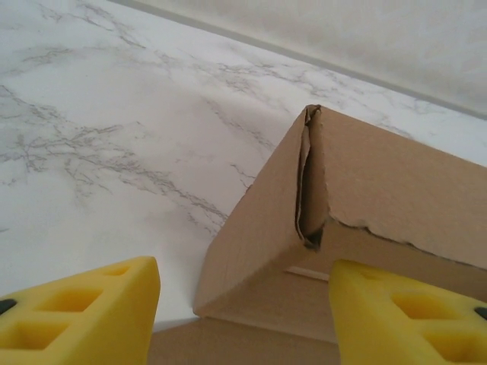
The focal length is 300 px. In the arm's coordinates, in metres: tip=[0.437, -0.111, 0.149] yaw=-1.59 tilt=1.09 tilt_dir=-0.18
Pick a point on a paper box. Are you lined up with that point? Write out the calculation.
Paper box: at (259, 220)
Spot straight below the gripper: (186, 319)
Offset right in the image ≈ 0.010 m
Offset up in the image ≈ 0.026 m
Image right, in the arm's axes = (cos(yaw), sin(yaw)) = (cos(-1.59), sin(-1.59)) = (-0.019, -1.000)
Image up, in the arm's axes = (-sin(yaw), cos(yaw)) = (1.000, -0.019)
Move = offset right × image right + offset up × image up = 0.010 × (-0.019, -1.000) + 0.026 × (1.000, -0.019) = (0.026, -0.010) m
Goal = tip + move = (0.437, -0.111) + (0.026, -0.010) = (0.463, -0.121) m
Length of the move = √(0.026² + (-0.010)²) = 0.028 m
Lined up (within 0.02 m)? 0.028 ≥ 0.02, so no
